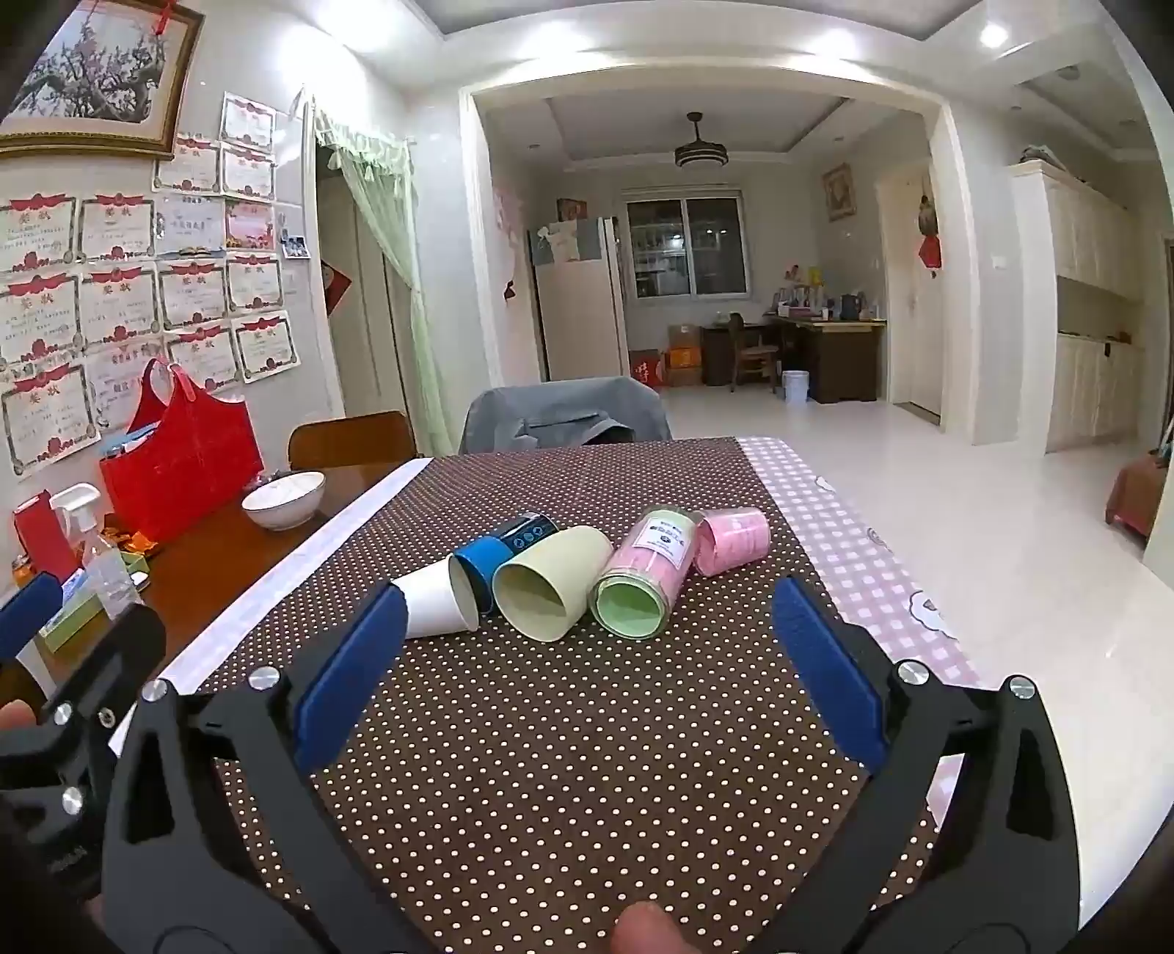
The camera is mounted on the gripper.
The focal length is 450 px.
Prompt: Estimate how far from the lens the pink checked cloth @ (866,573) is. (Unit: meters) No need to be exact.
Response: Approx. 0.38 m.

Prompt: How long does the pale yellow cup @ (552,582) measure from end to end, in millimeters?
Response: Approx. 119 mm.

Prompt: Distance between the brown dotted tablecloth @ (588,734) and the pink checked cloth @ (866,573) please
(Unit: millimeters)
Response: Approx. 311 mm.

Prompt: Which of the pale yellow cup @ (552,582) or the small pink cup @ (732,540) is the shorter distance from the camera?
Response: The pale yellow cup.

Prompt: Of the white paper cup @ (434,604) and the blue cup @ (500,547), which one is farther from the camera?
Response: The blue cup.

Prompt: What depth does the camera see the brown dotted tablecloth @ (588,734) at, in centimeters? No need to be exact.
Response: Approx. 27 cm.

